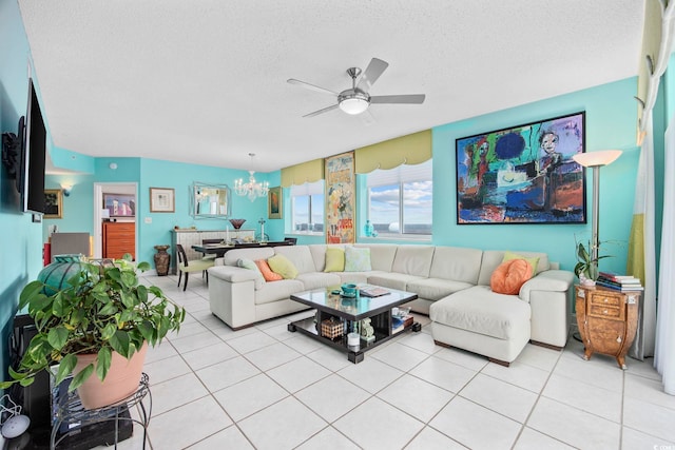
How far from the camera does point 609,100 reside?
299cm

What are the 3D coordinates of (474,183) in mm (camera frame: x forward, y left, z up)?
(3930, -1852, 558)

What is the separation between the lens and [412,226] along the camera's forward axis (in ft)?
16.3

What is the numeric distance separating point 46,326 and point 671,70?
4.55m

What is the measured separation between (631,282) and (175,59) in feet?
13.7

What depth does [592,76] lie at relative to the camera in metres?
2.83

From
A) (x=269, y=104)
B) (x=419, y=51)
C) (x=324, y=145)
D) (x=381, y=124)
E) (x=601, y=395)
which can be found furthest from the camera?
(x=324, y=145)

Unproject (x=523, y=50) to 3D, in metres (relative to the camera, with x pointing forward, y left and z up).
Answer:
(2.38, -1.53, 1.44)

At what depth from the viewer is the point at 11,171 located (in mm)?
1642

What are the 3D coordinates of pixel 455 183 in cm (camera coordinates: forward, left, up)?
(417, -169, 59)

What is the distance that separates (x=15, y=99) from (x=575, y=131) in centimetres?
483

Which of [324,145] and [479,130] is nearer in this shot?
[479,130]

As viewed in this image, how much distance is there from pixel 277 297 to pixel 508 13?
328cm

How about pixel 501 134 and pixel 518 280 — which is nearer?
pixel 518 280

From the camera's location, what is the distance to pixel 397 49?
235 centimetres

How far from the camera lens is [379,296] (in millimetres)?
2988

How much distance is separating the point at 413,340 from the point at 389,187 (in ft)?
10.1

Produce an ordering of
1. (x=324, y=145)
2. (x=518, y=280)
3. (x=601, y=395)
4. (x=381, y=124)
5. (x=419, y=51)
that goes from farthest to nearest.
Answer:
(x=324, y=145), (x=381, y=124), (x=518, y=280), (x=419, y=51), (x=601, y=395)

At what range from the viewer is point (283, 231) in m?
7.57

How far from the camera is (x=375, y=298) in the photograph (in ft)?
9.62

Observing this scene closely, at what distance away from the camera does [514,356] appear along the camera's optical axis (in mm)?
2344

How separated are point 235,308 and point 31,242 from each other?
181 centimetres

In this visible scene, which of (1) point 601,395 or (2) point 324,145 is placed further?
(2) point 324,145
